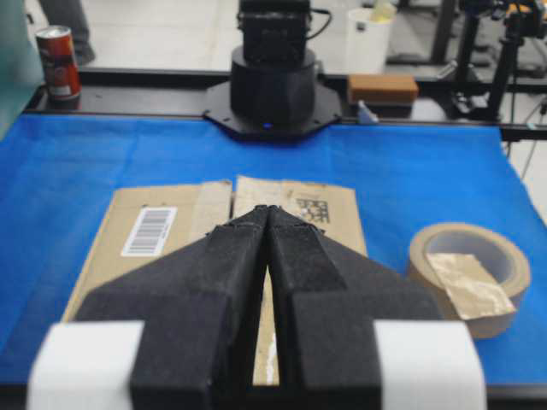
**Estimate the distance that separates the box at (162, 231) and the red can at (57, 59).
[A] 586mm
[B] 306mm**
A

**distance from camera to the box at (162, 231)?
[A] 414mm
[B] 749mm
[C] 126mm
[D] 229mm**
A

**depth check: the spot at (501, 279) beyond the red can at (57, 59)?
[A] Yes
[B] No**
B

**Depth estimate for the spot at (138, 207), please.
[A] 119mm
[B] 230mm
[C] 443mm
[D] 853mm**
C

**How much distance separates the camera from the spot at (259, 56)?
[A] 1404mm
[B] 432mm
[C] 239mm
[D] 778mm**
D

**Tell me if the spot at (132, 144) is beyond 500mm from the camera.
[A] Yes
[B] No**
A

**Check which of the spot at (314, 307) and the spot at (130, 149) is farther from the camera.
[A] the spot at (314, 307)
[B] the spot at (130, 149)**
B

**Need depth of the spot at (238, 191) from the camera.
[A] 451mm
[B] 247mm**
A

